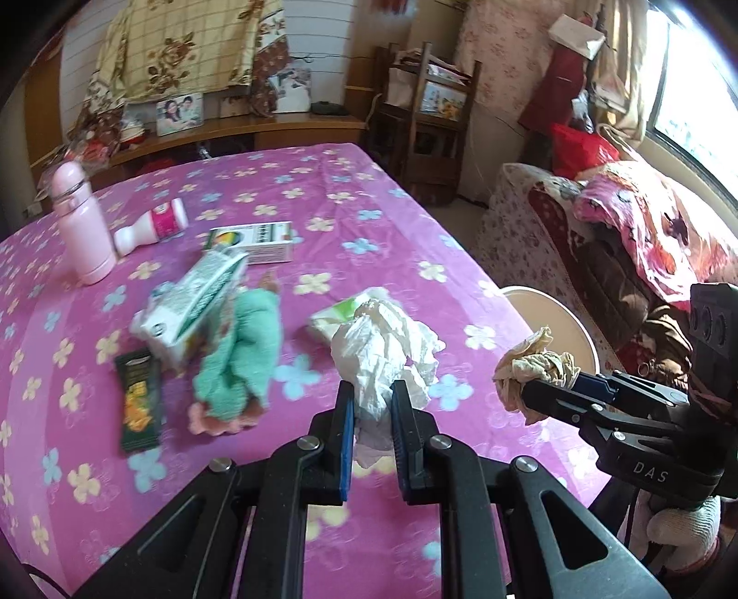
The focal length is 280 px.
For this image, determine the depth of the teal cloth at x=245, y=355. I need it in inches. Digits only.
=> 7
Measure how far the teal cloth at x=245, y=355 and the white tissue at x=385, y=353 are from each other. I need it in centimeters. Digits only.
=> 12
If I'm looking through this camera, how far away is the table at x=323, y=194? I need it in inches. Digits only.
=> 18
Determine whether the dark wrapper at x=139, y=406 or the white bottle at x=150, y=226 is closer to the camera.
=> dark wrapper
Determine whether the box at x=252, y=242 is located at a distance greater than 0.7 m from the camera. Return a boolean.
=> false
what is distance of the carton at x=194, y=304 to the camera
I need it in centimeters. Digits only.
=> 19
